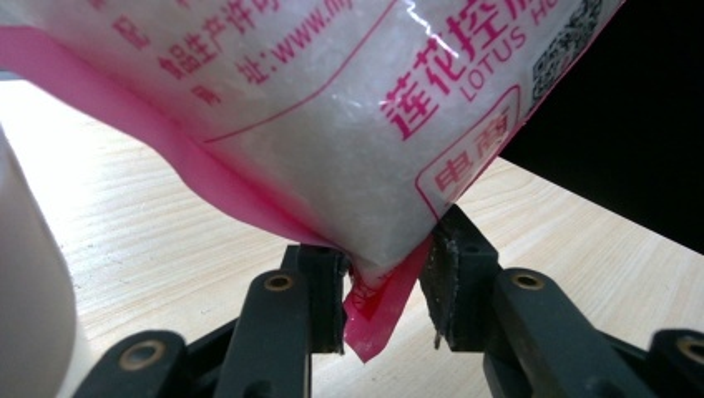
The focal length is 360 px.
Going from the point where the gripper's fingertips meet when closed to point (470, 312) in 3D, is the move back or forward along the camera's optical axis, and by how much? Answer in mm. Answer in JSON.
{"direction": "back", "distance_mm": 39}

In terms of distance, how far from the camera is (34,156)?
0.761 feet

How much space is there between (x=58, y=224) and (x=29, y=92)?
0.209 metres

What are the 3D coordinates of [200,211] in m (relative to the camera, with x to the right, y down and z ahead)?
(-0.088, 0.007, 0.209)

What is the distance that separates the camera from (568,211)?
0.894ft

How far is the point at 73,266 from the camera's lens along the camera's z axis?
0.164 meters

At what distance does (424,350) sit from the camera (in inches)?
6.05

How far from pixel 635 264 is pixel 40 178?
37.2 cm

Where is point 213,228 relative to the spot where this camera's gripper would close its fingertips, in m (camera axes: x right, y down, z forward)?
(-0.086, 0.008, 0.086)

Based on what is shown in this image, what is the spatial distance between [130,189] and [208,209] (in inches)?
2.02

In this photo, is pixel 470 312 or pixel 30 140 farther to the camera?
pixel 30 140

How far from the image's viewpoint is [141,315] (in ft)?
0.486

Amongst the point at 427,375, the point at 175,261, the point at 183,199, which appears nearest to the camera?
the point at 427,375

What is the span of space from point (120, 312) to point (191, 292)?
0.028 metres

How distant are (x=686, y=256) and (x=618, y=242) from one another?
0.148ft

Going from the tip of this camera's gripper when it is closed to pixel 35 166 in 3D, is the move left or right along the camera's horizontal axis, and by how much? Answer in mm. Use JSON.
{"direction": "left", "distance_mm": 207}

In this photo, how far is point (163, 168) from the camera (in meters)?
0.241

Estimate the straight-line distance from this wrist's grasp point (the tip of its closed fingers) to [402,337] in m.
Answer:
0.070

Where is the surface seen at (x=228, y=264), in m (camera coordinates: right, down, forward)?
(-0.061, 0.032, 0.179)

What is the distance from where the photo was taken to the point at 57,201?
0.199 metres

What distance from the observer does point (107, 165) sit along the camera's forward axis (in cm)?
23.5

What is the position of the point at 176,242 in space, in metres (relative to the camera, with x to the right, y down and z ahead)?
(-0.091, 0.023, 0.186)

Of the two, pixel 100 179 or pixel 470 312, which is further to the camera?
pixel 100 179

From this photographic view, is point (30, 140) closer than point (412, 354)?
No

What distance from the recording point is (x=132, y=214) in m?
0.198

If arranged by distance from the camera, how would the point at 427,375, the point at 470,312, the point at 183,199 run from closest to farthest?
1. the point at 470,312
2. the point at 427,375
3. the point at 183,199

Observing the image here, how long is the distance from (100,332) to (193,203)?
9.1 centimetres
